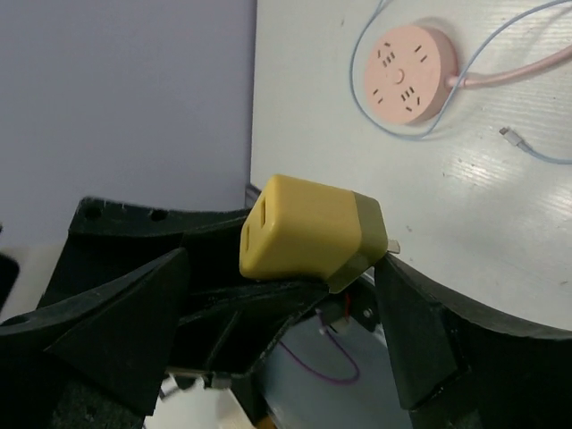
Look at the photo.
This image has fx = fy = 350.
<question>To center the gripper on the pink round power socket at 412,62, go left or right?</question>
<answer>right</answer>
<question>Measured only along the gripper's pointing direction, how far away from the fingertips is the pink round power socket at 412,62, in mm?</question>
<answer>about 267 millimeters</answer>
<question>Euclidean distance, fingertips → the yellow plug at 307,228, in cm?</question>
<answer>about 4.0 centimeters</answer>
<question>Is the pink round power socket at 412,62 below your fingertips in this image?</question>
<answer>no</answer>
